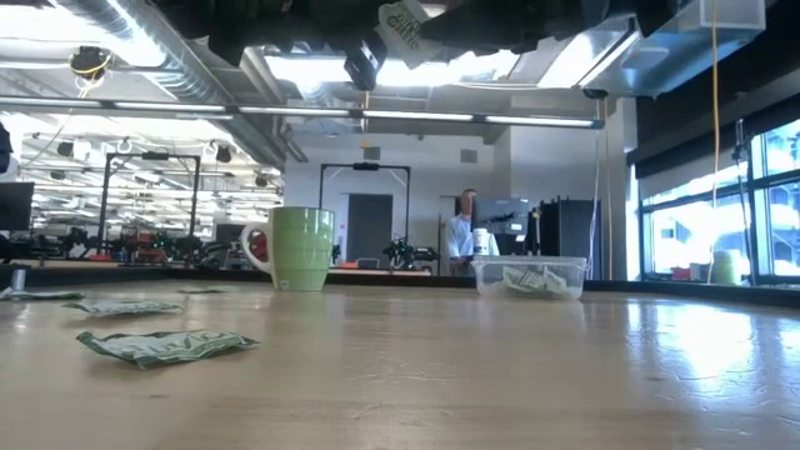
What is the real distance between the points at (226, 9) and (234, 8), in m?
0.011
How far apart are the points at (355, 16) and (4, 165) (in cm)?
38.3
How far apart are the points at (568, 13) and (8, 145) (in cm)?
52.4
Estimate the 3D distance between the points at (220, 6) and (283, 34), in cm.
7.4
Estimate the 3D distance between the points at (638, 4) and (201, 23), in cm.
40.7
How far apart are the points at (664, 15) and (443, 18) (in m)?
0.189
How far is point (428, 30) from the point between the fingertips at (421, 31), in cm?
0.7
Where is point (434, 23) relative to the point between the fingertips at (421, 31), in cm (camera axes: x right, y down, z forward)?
1.0, -0.3, -0.7
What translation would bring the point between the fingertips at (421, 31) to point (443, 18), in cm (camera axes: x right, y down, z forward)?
1.6, -0.7, -0.9
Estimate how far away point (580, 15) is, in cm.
26.1
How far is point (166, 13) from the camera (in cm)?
39.0
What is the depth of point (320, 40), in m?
0.377
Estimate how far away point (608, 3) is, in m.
0.331
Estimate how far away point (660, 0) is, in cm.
34.1
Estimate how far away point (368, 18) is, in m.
0.336
